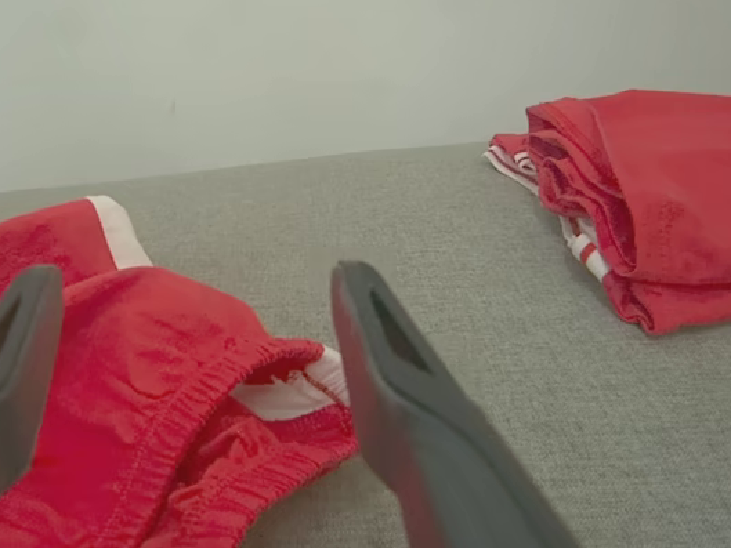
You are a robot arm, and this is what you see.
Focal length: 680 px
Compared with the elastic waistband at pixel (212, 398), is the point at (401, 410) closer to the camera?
yes
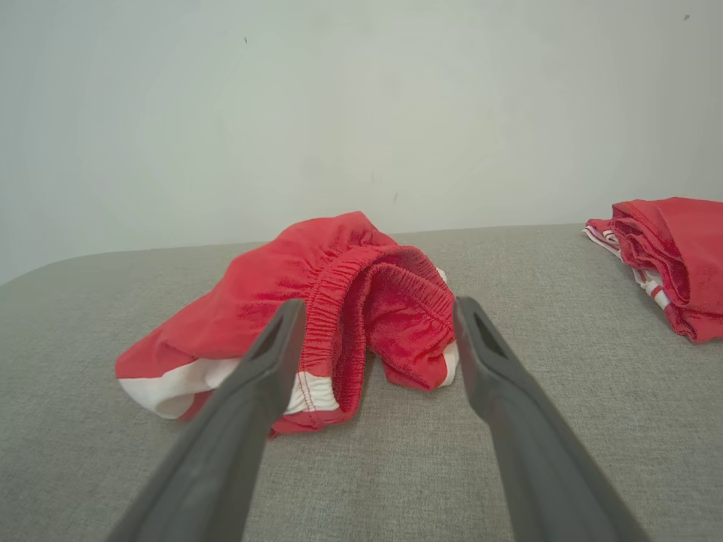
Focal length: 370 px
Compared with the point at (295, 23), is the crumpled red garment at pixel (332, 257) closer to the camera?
yes
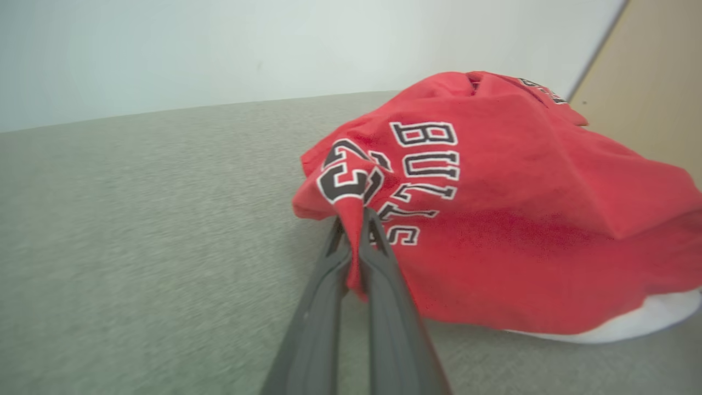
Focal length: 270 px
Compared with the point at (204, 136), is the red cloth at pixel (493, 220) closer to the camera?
yes
